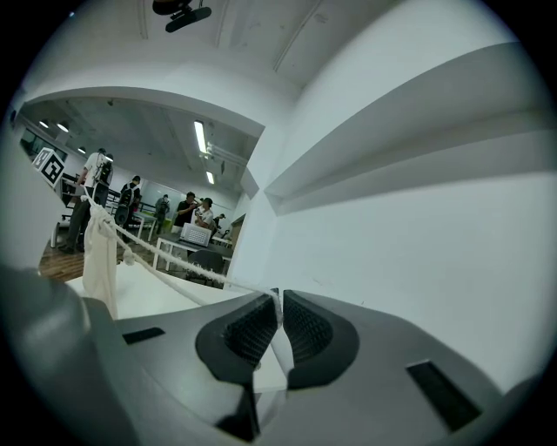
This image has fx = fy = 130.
Find the depth of the spot at column 244, row 275. Use centimeters. Digits only. 89.4
Please tell me the depth of the spot at column 352, row 207 as seen from the camera. Use centimeters. Digits only. 40.4
The spot at column 352, row 207 is how far from the spot at column 332, row 219 in centimeters? Digits only. 8.9
In terms of distance from the camera, by what margin does the spot at column 274, row 165 exceed the spot at column 332, row 219 in centimeters? Digits only. 46.2
What's the depth to the spot at column 305, row 221 in centimeters? Digits only. 64.1
Please compare the spot at column 169, row 164 and the spot at column 337, row 204 and say which is nearer to the camera. spot at column 337, row 204
